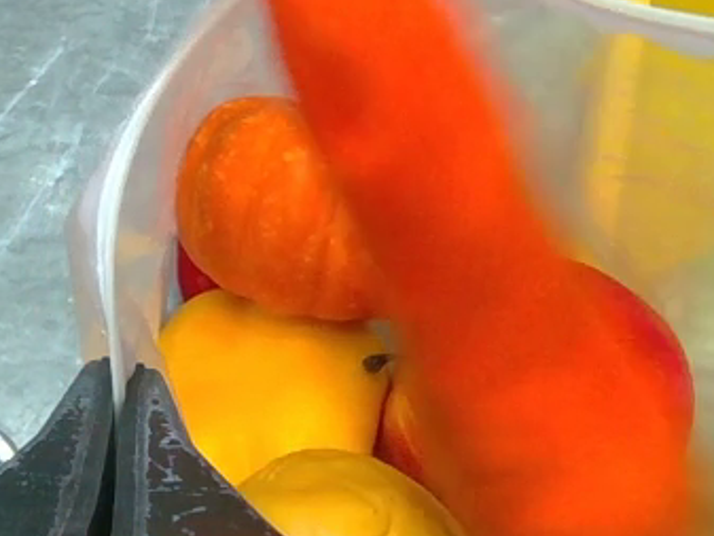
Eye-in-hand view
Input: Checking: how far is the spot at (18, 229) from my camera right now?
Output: 35.9 cm
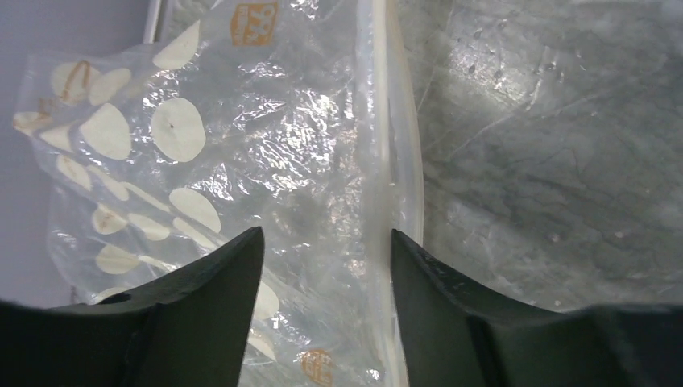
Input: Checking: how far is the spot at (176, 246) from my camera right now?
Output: 24.1 cm
